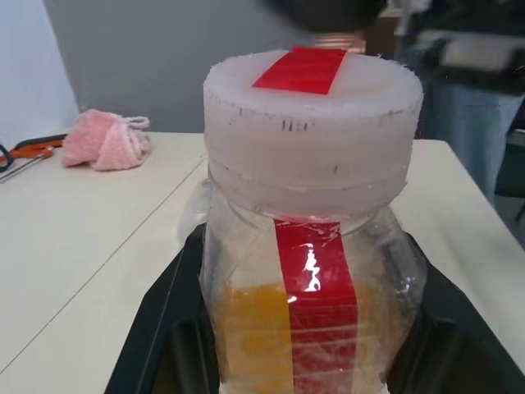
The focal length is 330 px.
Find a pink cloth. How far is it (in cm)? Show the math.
Pixel: (104, 139)
Opposite edges: (67, 136), (149, 146)
Size in pixels = √((149 − 67)² + (146 − 136)²) = 83 px
Physical size ≈ 12.7 cm
Depth = focal length × physical size ÷ size in pixels = 330 × 12.7 ÷ 83 = 50.5 cm
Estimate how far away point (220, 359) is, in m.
0.066
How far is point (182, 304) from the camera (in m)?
0.061
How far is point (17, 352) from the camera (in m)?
0.235
